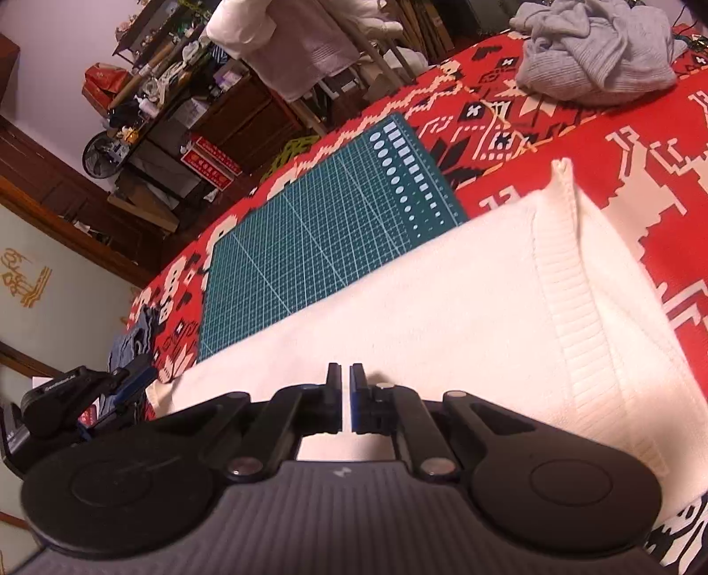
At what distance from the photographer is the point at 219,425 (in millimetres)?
68

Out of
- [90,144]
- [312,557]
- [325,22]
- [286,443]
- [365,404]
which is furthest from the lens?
[90,144]

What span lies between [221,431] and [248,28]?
104.2 cm

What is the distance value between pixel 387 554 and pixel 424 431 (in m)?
0.04

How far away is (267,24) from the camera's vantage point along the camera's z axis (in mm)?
687

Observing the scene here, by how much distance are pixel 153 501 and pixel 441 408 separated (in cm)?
7.7

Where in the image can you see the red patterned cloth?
(641, 146)

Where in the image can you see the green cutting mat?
(319, 220)

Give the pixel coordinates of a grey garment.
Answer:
[597, 48]

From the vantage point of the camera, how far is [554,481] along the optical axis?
0.150 feet

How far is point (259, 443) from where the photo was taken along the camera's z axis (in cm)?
6.3

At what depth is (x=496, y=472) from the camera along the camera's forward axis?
0.163 ft

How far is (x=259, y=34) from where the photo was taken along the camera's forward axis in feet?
2.33

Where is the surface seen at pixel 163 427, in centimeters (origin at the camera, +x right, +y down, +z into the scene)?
(-4.5, 3.0, 6.5)

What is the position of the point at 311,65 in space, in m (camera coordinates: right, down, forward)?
(-0.143, -0.799, 0.909)

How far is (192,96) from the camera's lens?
5.629 ft

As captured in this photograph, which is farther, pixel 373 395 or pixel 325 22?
pixel 325 22

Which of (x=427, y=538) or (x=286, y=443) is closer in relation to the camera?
(x=427, y=538)

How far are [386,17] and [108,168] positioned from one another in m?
2.34

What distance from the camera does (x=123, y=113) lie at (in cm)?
169.5

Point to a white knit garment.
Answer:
(442,309)
